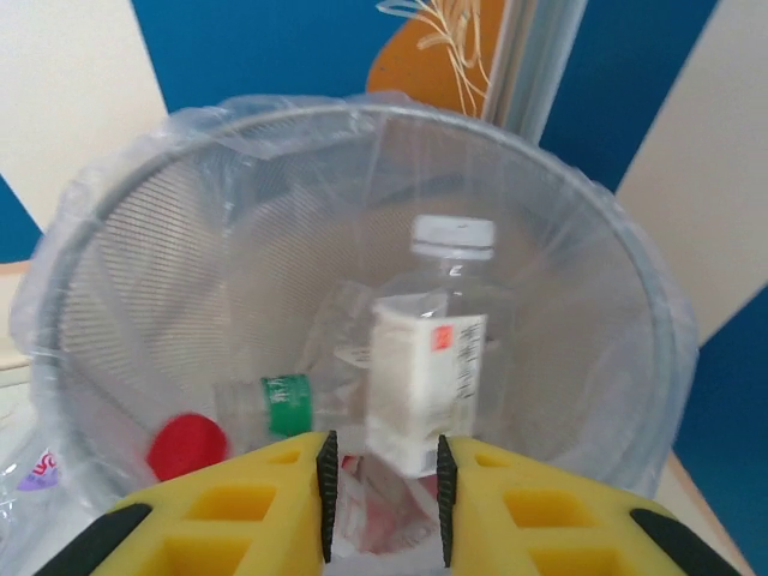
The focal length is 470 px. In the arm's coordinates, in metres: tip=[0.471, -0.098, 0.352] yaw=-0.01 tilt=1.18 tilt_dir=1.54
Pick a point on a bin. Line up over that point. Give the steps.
Bin: at (121, 216)
Going straight down, the gripper lands at: (376, 530)
Offset right in the picture ≈ -0.126 m
Offset up in the picture ≈ 0.137 m
Picture right, in the arm's axes = (cos(yaw), sin(yaw)) = (cos(-0.01), sin(-0.01)) = (1.000, -0.010)
Picture up, in the arm's axes = (-sin(yaw), cos(yaw)) = (0.010, 1.000)
Move = offset right · picture right + offset up · picture up = -0.126 · (1.000, -0.010) + 0.137 · (0.010, 1.000) = (-0.125, 0.138) m
Goal = tip + move = (0.471, -0.098) + (-0.125, 0.138) = (0.346, 0.040) m
Length of the move = √((-0.125)² + 0.138²) = 0.186 m
Already lined up (within 0.02 m)? 0.186 ≥ 0.02, so no
